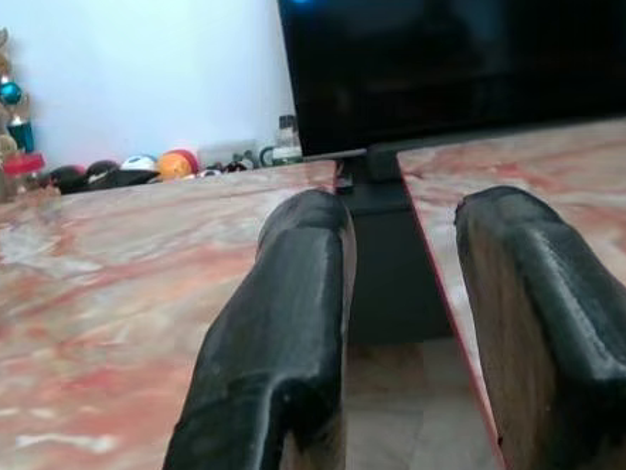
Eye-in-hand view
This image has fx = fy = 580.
<question>How far is the surface at <156, 394> to the surface at <509, 448>?
A) 18 cm B) 130 cm C) 35 cm D) 67 cm</question>
<answer>C)</answer>
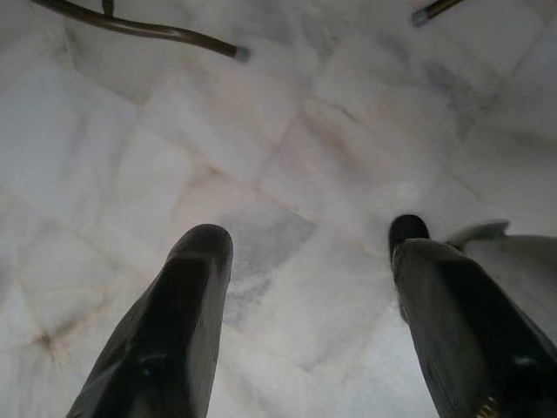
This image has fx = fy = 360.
<question>How far is the surface at <258, 286> to the surface at <251, 253>?
A) 26 cm B) 13 cm C) 6 cm D) 51 cm</question>
<answer>C)</answer>
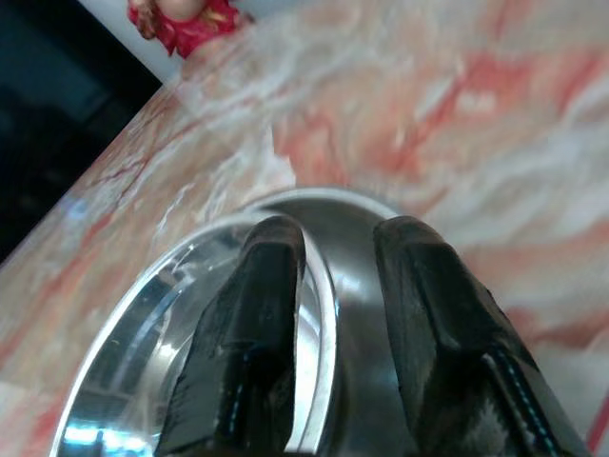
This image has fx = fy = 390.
<question>How far is the surface at <187, 76> to the surface at <120, 406>?
A) 143 cm B) 65 cm</question>
<answer>B)</answer>
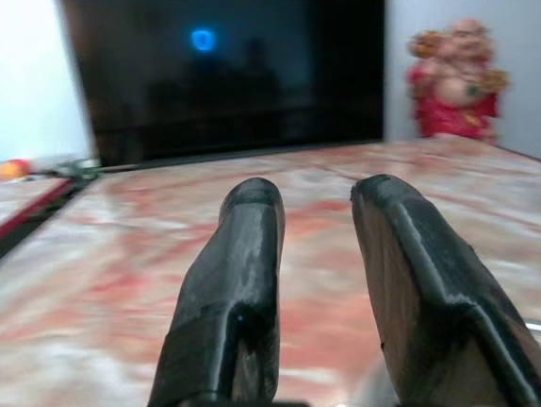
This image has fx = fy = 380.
<question>How far is the surface at <371, 180> to the surface at <88, 293>?
A) 39 cm B) 26 cm C) 60 cm D) 91 cm</question>
<answer>A)</answer>
